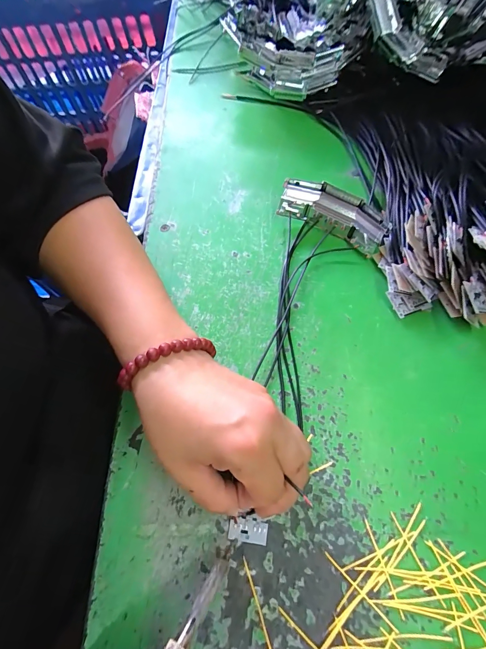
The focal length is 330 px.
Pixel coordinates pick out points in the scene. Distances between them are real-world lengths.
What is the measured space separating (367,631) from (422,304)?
22.3 centimetres

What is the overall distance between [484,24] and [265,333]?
330mm

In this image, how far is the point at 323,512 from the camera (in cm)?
22.0

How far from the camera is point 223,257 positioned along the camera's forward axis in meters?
0.31

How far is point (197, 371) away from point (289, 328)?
101 mm

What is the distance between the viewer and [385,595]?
0.20m

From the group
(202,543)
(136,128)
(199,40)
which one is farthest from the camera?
(136,128)

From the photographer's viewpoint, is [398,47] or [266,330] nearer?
[266,330]

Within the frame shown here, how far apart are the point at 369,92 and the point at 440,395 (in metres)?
0.33

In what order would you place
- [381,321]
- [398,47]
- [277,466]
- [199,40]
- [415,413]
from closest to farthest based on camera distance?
[277,466] → [415,413] → [381,321] → [398,47] → [199,40]

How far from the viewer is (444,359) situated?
0.845 ft

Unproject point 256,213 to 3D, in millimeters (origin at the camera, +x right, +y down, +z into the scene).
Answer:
(14, -109, 328)

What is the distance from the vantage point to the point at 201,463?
189mm

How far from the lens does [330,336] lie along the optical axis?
0.896 ft

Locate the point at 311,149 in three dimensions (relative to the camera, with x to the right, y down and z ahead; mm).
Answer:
(77, -197, 375)

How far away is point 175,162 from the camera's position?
14.62 inches

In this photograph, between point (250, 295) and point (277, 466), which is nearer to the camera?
point (277, 466)

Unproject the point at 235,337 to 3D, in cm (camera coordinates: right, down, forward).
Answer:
(-0.6, 1.1, 27.5)

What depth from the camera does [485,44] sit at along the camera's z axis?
310 millimetres

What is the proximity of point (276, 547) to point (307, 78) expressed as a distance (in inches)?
17.76

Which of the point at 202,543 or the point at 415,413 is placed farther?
the point at 415,413

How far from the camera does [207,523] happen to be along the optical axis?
22.1 centimetres

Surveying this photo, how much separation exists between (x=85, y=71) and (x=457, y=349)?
98.8cm
